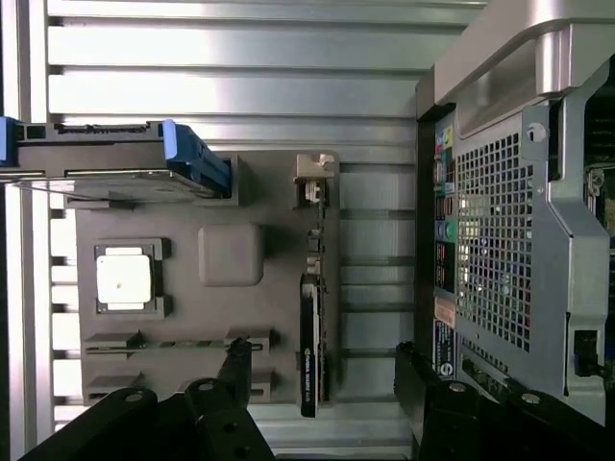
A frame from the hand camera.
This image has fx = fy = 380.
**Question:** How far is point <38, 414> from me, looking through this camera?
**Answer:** Approx. 321 mm.

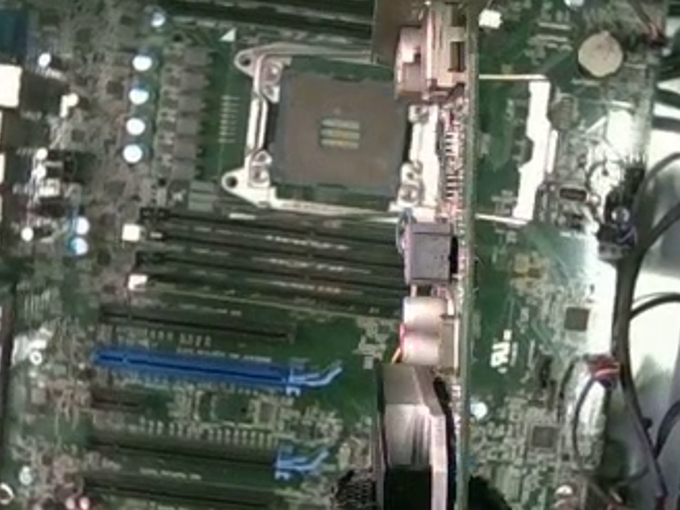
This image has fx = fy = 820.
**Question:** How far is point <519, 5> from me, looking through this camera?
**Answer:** Approx. 369 mm.

